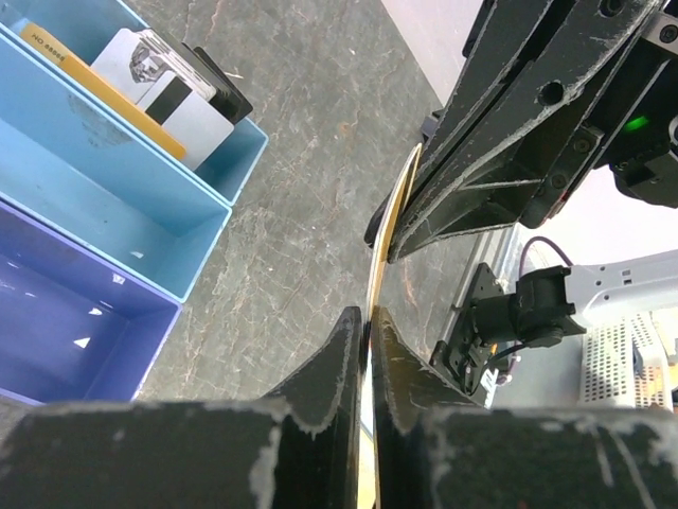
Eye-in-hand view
Input: Is the gap between the fingertips and the blue tray at (10, 127) smaller than 50 centimetres?
a) Yes
b) No
Output: a
